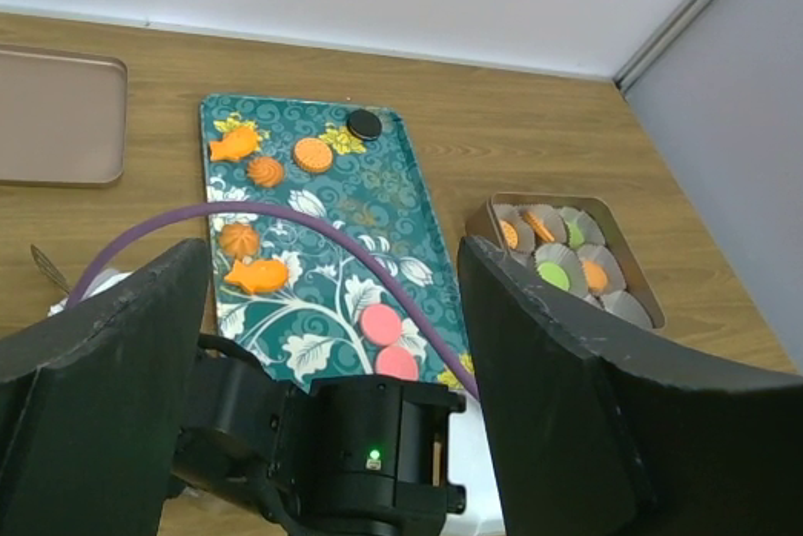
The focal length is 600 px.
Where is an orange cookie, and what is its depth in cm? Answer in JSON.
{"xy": [310, 152], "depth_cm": 70.6}
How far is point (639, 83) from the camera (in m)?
1.086
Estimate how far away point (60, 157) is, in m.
0.608
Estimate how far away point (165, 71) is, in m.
0.728
